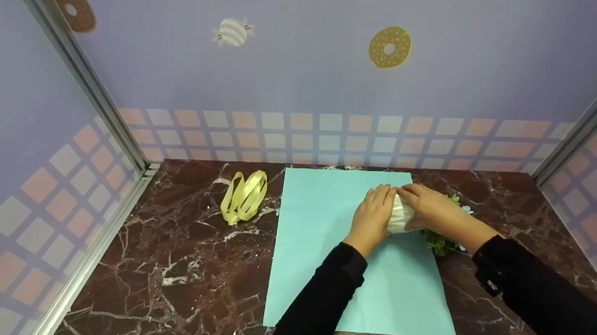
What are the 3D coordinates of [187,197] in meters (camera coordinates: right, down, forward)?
(-0.302, 0.083, 0.739)

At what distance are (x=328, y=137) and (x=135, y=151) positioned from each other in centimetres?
57.9

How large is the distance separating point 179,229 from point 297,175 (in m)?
0.34

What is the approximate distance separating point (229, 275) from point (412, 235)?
434mm

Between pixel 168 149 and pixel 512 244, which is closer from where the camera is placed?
pixel 512 244

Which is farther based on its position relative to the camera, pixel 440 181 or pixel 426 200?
pixel 440 181

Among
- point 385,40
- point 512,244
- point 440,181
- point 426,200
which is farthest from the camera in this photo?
point 440,181

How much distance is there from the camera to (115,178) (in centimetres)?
77.8

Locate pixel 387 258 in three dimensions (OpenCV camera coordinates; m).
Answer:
(0.202, 0.207, 0.592)

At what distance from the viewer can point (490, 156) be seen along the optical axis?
0.74m

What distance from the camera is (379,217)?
1.737 feet

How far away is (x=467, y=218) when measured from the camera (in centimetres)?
45.1

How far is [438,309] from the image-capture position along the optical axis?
510mm

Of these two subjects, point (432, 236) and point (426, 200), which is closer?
point (426, 200)

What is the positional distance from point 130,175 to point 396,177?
0.80 m

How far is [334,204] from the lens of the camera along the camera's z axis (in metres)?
0.70

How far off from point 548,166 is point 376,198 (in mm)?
566

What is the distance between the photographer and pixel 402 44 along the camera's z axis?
0.57m

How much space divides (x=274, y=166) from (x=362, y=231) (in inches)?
15.18

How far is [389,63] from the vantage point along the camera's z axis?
1.950 feet

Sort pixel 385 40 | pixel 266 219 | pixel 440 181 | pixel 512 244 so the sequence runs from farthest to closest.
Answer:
pixel 440 181, pixel 266 219, pixel 385 40, pixel 512 244

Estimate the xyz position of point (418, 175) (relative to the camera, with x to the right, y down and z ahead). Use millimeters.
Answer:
(353, 25, 775)

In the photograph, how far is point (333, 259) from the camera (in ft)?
1.52
